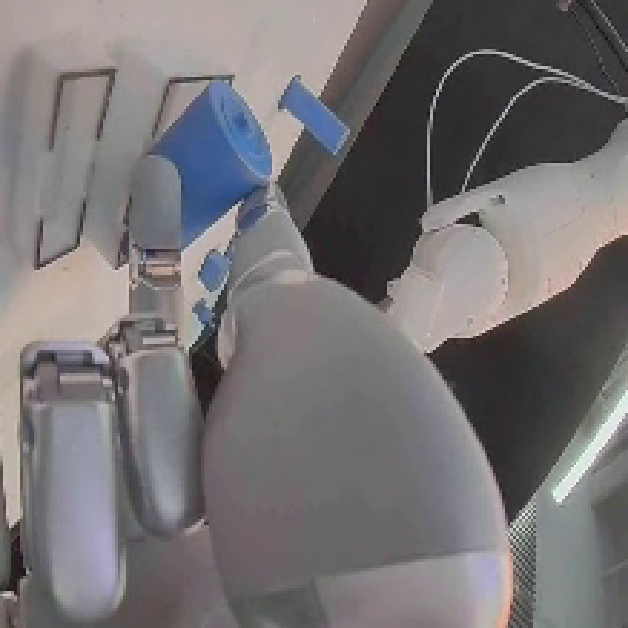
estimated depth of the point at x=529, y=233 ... 35.8 cm
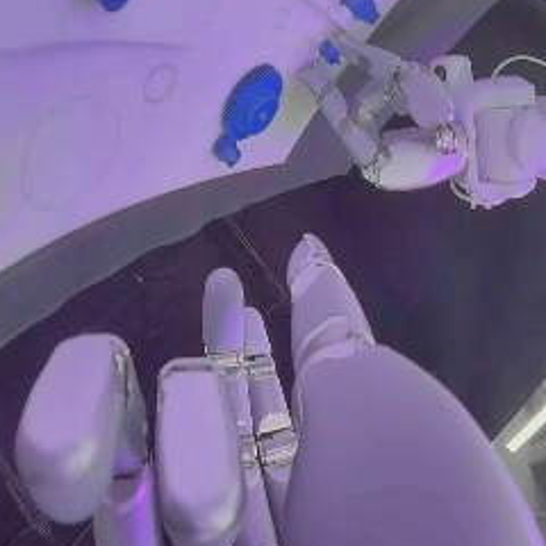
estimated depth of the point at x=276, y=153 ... 41.3 cm
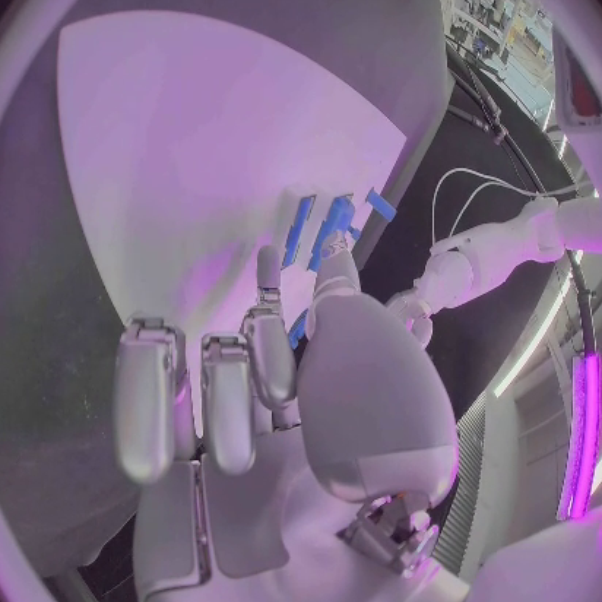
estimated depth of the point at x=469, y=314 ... 77.7 cm
